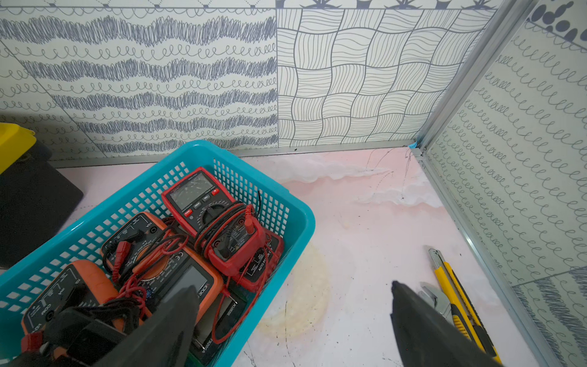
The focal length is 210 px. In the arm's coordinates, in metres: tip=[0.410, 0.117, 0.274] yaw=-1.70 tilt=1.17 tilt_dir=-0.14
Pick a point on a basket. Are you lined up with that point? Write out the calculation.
Basket: at (286, 216)
Where the gripper would land, going straight down: (286, 343)
Gap right in the picture ≈ -0.004 m
Gap up in the picture ≈ 0.143 m
Picture right, in the arm's axes = (cos(yaw), sin(yaw)) = (cos(-1.70), sin(-1.70)) = (-0.129, -0.992)
Picture up, in the arm's axes = (-sin(yaw), cos(yaw)) = (0.992, -0.129)
Move = gap right × picture right + gap up × picture up = -0.004 × (-0.129, -0.992) + 0.143 × (0.992, -0.129) = (0.142, -0.014) m
Target = tip + move = (0.410, 0.117) + (0.142, -0.014) = (0.552, 0.103) m
Distance to move = √(0.142² + (-0.014)²) = 0.143 m
Lined up (within 0.02 m)? 0.143 ≥ 0.02, so no
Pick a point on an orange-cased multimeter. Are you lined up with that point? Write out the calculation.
Orange-cased multimeter: at (82, 286)
Where the gripper would land, going straight down: (286, 343)
Gap right in the picture ≈ -0.234 m
Gap up in the picture ≈ 0.039 m
Picture right, in the arm's axes = (cos(yaw), sin(yaw)) = (cos(-1.70), sin(-1.70)) = (-0.129, -0.992)
Picture up, in the arm's axes = (-sin(yaw), cos(yaw)) = (0.992, -0.129)
Move = gap right × picture right + gap up × picture up = -0.234 × (-0.129, -0.992) + 0.039 × (0.992, -0.129) = (0.069, 0.227) m
Target = tip + move = (0.410, 0.117) + (0.069, 0.227) = (0.479, 0.344) m
Distance to move = √(0.069² + 0.227²) = 0.237 m
Lined up (within 0.02 m)? 0.237 ≥ 0.02, so no
